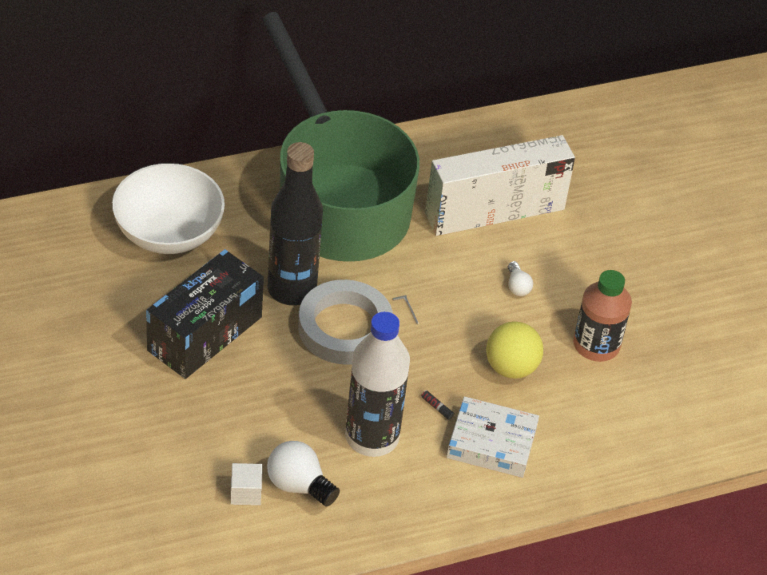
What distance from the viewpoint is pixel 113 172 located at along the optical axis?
2821mm

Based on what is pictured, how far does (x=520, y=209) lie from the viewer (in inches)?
100.30

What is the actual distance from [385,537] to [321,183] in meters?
0.535

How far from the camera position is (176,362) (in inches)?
92.24

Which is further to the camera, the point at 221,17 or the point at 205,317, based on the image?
the point at 221,17

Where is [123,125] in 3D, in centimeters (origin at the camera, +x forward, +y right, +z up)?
(276.1, -35.3, 21.9)

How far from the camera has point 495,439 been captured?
2.298 metres

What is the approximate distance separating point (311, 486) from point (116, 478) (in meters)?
0.219

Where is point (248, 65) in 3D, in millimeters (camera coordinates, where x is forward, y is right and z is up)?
(2756, -183, 300)

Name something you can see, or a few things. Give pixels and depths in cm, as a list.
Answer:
- box (493,437): 230.0 cm
- cube (246,484): 222.3 cm

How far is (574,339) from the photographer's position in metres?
2.431

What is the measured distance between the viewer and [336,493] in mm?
2227

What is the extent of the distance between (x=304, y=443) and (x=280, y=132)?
742 millimetres

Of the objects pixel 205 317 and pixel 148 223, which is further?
pixel 148 223

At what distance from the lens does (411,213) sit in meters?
2.514

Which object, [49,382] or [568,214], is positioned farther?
[568,214]

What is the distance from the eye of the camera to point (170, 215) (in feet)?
8.254

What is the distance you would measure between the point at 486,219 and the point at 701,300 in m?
0.284
